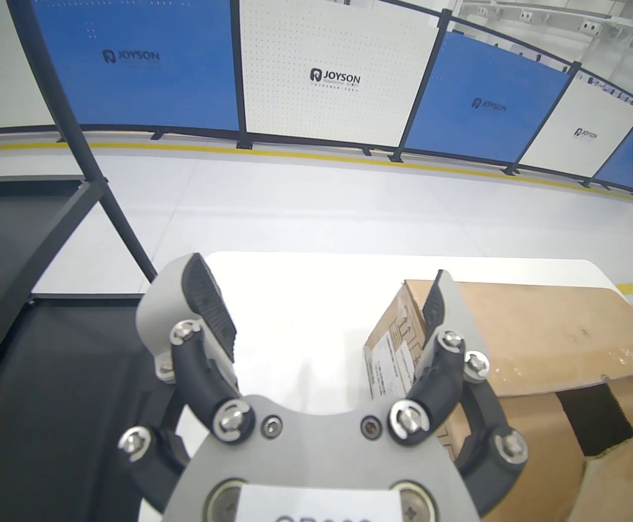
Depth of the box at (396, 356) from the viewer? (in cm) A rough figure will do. about 25 centimeters
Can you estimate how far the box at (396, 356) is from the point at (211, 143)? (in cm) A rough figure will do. about 244 centimeters
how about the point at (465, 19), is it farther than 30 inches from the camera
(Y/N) Y
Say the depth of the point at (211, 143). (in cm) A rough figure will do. about 209 centimeters
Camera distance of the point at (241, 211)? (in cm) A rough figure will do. about 154 centimeters
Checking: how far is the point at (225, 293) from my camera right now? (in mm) about 387 millimeters
